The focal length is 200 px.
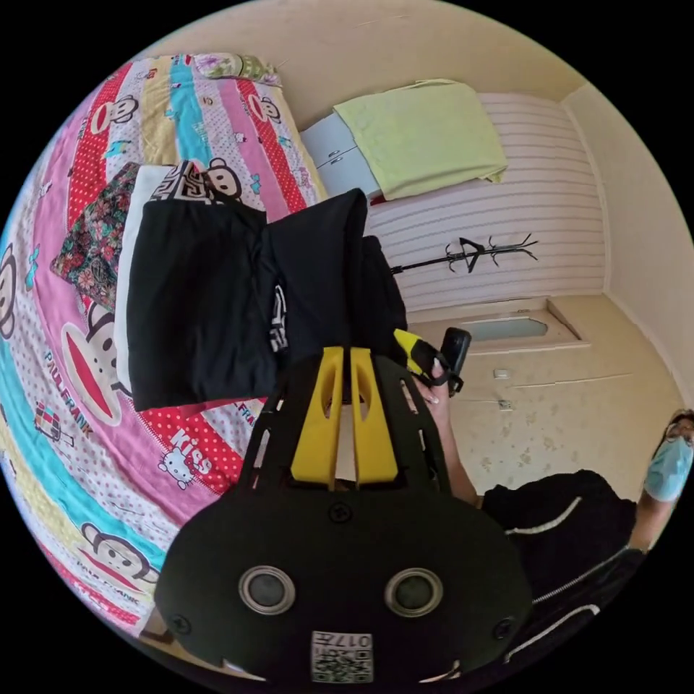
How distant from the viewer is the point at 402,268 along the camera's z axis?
255.2cm
